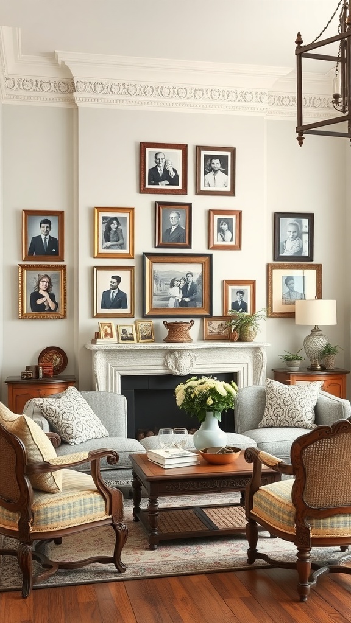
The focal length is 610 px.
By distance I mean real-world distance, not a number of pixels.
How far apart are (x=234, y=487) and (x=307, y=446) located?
3.32 ft

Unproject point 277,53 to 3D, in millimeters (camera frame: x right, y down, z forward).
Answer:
(1043, -2642, 6258)

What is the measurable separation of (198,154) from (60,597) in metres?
4.68

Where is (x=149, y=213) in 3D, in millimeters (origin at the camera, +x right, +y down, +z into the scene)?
(-276, -1048, 6523)

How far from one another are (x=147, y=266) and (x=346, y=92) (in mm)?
3458

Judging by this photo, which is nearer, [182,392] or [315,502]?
[315,502]

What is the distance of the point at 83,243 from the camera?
6398mm

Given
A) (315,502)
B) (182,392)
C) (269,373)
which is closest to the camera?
(315,502)

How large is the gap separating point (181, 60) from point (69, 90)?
122 cm

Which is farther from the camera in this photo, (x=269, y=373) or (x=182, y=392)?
(x=269, y=373)

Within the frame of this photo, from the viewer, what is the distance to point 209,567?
3.73 metres

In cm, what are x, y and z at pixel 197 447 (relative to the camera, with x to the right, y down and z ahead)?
(16, 99, 447)

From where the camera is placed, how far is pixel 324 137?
7105 mm

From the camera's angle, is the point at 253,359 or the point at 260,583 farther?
the point at 253,359

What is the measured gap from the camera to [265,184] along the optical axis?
682 centimetres

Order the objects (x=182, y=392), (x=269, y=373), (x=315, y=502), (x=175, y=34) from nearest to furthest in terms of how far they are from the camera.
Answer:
(x=315, y=502) < (x=182, y=392) < (x=175, y=34) < (x=269, y=373)

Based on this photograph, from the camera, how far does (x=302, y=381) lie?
6.52 metres

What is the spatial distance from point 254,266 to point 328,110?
2.09 m

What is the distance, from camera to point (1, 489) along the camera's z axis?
3533mm

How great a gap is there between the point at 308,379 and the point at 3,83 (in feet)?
14.5

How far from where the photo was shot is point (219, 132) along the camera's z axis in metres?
6.68

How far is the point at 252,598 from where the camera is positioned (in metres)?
3.33

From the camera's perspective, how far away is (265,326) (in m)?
6.80
